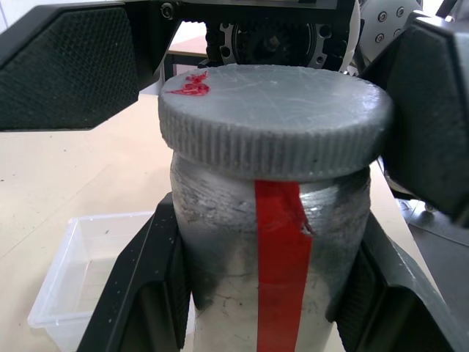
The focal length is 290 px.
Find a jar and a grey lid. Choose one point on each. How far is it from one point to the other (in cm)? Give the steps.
Jar: at (275, 249), depth ≈ 5.7 cm
Grey lid: at (275, 102), depth ≈ 5.9 cm
Offset in the image plane ≈ 2.9 cm
Depth offset = 5.9 - 5.7 = 0.2 cm
Total distance = sqrt(offset in the image plane^2 + depth offset^2) = sqrt(2.9^2 + 0.2^2) = 2.9 cm
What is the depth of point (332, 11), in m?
0.100
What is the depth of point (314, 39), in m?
0.111
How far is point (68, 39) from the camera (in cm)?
6.0
